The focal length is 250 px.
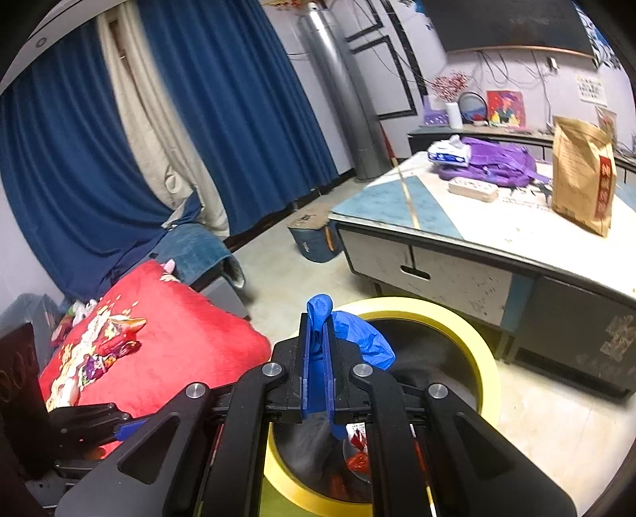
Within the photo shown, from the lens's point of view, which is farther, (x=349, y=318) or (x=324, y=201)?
(x=324, y=201)

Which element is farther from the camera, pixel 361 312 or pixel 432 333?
pixel 361 312

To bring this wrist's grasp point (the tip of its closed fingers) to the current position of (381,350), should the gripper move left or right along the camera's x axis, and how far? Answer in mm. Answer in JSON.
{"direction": "right", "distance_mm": 34}

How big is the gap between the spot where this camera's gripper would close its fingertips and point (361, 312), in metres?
0.196

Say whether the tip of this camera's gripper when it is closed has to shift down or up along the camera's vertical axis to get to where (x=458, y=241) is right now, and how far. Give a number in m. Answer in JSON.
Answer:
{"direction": "up", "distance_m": 0.080}

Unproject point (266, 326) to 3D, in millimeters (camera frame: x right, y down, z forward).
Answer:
(-240, 315, 1140)

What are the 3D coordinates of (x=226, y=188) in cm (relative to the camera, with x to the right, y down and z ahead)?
(-70.2, -57.3, 176.4)

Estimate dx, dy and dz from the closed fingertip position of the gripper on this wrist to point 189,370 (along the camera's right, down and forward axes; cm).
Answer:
(-14.9, 8.9, 10.6)

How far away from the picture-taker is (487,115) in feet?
3.971

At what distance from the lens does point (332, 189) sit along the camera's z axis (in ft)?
7.688

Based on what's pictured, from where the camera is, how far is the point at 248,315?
1260mm

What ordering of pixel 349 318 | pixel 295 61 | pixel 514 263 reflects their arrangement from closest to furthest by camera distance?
pixel 349 318 → pixel 514 263 → pixel 295 61

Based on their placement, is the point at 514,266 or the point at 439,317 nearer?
the point at 439,317

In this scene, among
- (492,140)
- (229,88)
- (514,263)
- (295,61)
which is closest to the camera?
(514,263)

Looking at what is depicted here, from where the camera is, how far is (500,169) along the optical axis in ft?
1.880

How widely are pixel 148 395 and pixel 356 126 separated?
89.68 inches

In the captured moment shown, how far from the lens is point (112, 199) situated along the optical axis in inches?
49.81

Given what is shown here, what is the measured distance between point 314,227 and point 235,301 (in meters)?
0.551

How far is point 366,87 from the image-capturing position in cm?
183.2

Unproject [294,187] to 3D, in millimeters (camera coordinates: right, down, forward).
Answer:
(-194, -657, 2112)

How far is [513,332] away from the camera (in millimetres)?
466

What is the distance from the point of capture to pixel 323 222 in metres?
1.275

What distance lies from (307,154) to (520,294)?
6.629ft

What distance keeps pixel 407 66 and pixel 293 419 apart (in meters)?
2.332

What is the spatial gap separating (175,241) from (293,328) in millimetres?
775

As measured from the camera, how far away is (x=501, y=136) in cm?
99.7

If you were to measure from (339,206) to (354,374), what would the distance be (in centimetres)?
80.3
